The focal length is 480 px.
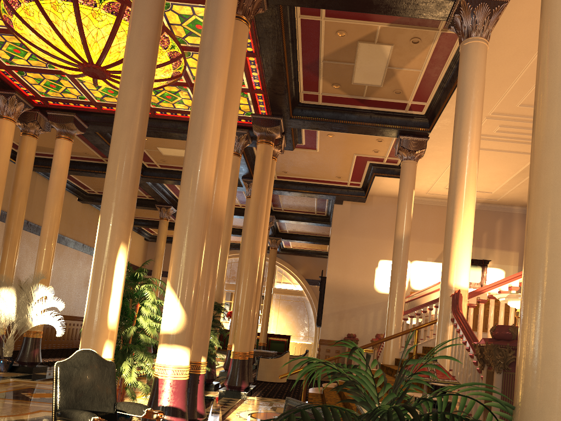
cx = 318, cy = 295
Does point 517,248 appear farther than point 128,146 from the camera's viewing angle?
Yes

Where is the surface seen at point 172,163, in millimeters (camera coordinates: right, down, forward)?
(-4476, -4012, 14447)

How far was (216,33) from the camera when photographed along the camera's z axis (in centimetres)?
527

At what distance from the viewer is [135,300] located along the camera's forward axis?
18.9ft

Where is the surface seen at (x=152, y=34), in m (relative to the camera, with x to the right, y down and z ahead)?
(-1.89, -2.92, 5.33)

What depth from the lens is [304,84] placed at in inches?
364

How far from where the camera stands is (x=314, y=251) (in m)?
26.5

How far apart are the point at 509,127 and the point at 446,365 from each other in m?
6.94

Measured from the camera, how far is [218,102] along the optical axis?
5.27m

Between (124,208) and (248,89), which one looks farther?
(248,89)

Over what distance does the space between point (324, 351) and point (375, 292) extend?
8.35 ft

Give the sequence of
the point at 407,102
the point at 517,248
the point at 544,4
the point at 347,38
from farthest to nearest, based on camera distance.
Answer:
the point at 517,248 > the point at 407,102 > the point at 347,38 > the point at 544,4

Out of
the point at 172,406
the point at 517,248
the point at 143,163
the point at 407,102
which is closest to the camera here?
the point at 172,406

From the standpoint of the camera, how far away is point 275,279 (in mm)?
27003

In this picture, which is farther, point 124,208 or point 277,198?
point 277,198

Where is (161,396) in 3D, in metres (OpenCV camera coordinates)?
(-1.60, 1.03, 4.90)

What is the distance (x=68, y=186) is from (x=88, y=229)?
2858 mm

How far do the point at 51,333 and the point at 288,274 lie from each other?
12.6 meters

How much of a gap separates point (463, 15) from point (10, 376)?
10.2 m

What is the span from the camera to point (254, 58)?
8.51 m

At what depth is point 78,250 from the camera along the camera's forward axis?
63.9 feet

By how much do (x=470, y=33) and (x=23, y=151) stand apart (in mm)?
9898

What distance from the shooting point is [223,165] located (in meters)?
6.02
